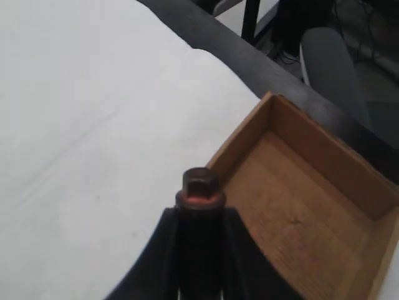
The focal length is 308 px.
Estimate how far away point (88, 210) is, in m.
0.262
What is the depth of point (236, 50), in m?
0.398
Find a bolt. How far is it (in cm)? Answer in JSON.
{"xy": [199, 184], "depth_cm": 10.8}
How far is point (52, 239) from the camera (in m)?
0.247
